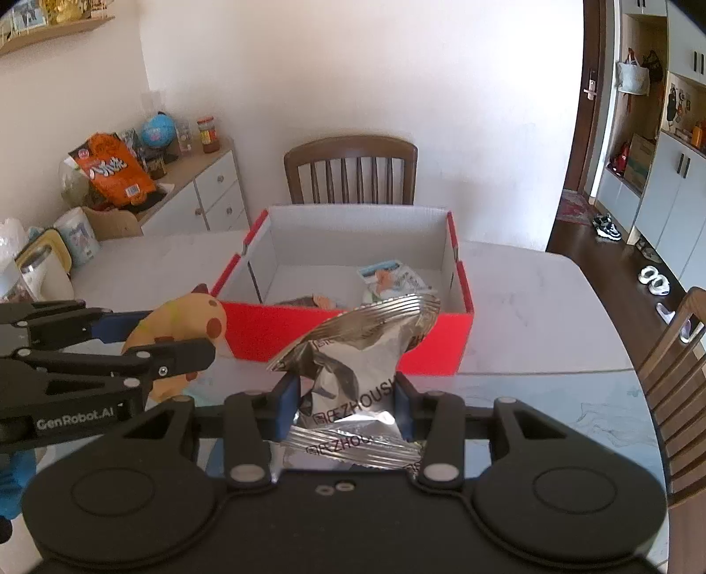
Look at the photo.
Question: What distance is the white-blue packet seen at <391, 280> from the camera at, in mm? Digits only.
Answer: 417

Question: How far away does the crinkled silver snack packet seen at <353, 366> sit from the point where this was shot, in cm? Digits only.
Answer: 12.8

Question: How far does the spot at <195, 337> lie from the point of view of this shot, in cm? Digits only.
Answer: 16.8

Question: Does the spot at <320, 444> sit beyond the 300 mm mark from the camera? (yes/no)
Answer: no

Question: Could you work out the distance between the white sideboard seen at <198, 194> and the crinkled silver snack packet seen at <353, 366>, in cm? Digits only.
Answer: 100.7

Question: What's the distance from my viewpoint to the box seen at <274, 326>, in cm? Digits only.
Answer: 34.1

